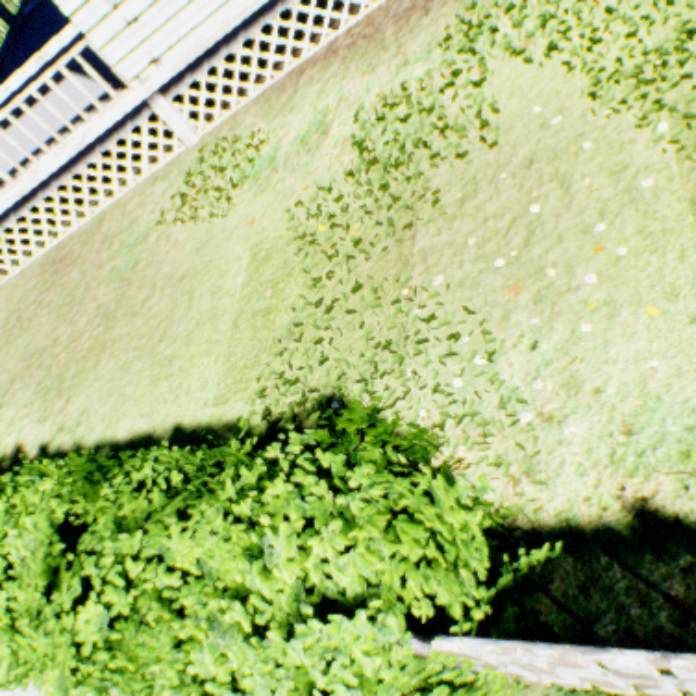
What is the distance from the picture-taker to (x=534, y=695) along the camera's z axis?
2988 millimetres

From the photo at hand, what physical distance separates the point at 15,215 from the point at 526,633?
9.14 metres

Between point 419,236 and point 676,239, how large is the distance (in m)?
2.01

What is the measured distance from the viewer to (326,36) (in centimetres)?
821

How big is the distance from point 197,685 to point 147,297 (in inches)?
222

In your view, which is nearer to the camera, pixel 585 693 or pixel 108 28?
pixel 585 693

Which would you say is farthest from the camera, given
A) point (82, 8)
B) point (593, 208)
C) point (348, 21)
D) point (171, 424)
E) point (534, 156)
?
point (348, 21)

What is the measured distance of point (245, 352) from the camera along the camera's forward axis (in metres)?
5.67

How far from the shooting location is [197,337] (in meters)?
6.20

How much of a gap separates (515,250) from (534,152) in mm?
1024

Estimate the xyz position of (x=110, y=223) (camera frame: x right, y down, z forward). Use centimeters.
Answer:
(-357, -185, 882)

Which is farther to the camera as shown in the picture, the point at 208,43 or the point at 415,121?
the point at 208,43

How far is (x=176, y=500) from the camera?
104 inches

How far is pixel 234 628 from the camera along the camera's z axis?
2173 mm

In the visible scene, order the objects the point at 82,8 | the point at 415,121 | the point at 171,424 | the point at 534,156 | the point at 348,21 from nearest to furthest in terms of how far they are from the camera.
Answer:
the point at 534,156, the point at 171,424, the point at 415,121, the point at 82,8, the point at 348,21

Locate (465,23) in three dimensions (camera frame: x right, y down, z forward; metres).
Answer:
(1.24, -3.47, 6.57)

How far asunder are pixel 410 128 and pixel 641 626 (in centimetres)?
490

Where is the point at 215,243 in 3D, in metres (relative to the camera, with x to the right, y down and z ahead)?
(-1.57, -1.22, 6.97)

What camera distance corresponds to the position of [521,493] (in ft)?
11.8

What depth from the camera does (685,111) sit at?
4511 mm

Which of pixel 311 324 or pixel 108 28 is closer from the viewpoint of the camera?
pixel 311 324

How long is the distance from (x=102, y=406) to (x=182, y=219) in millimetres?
2669

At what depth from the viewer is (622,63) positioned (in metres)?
5.09
